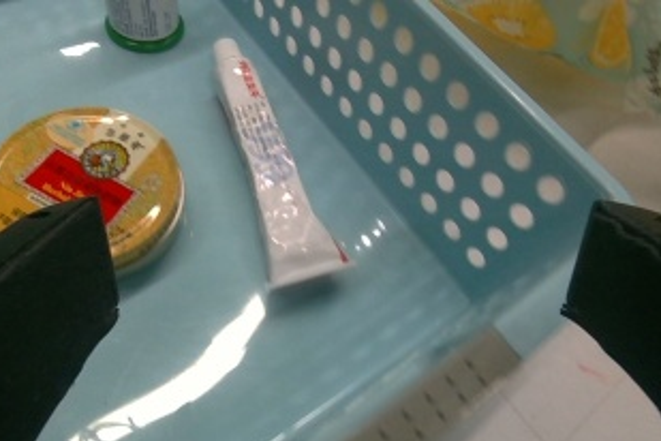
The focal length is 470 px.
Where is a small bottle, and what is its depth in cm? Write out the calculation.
Position in the image: (144, 20)
Edge pixels: (105, 26), (182, 26)
Apparent span = 182 − 105 = 77 px
Physical span ≈ 3.7 cm
Depth = focal length × physical span ÷ apparent span = 470 × 3.7 ÷ 77 = 22.6 cm
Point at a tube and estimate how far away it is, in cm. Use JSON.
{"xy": [274, 193], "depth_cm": 18.9}
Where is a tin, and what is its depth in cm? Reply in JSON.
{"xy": [84, 185], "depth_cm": 17.1}
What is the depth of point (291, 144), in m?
0.223
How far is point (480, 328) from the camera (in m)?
0.108
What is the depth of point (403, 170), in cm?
19.8
